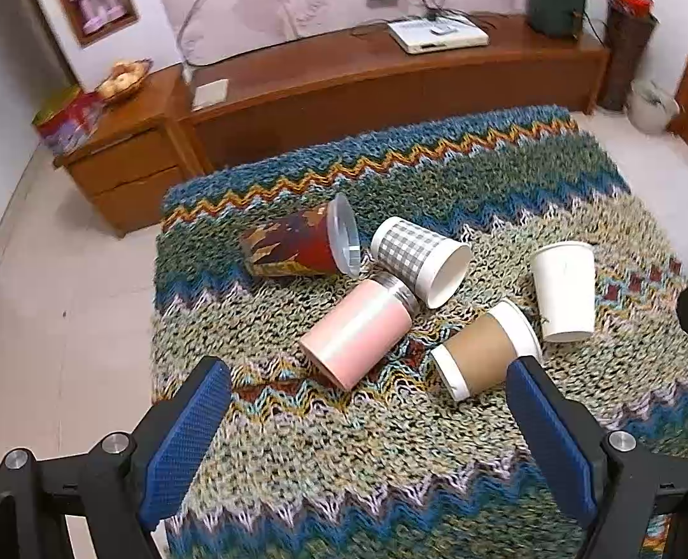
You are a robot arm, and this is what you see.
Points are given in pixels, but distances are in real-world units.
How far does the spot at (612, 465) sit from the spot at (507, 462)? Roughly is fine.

around 29 centimeters

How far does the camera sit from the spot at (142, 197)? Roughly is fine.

around 129 centimeters

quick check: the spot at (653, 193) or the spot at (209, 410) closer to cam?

the spot at (209, 410)

